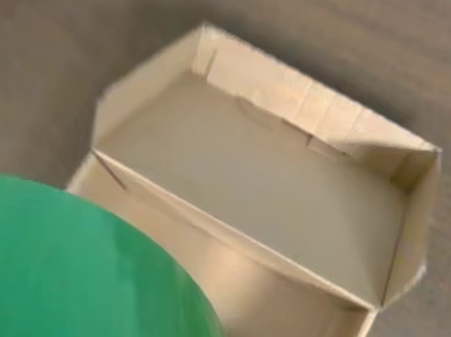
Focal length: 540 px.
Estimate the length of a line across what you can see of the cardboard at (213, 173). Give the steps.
Actual size ≈ 21.4 cm
Opposite edges: (102, 96), (393, 298)
Size in the image = sqrt((393 - 102)^2 + (298 - 96)^2) = 354 px
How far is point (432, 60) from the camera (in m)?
0.44
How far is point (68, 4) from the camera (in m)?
0.45
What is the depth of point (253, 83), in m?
0.41
